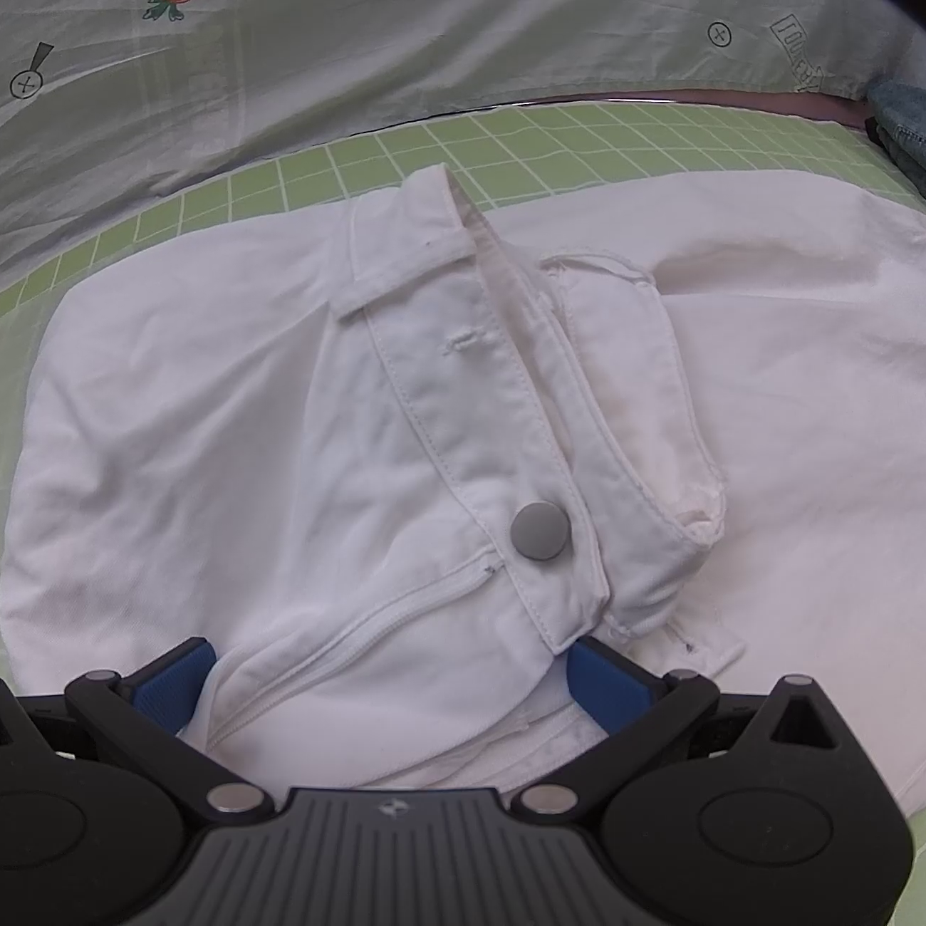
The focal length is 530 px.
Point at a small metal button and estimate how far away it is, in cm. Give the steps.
Location: (540, 528)
Opposite edges: (526, 558), (553, 504)
Span in the image = √((553 - 526)² + (558 - 504)²) = 60 px
Physical span ≈ 1.5 cm
Depth = focal length · physical span / span in the image = 530 · 1.5 / 60 = 13.2 cm
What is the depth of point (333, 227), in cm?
15.8
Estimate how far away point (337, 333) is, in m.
0.15
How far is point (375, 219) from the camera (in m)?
0.15
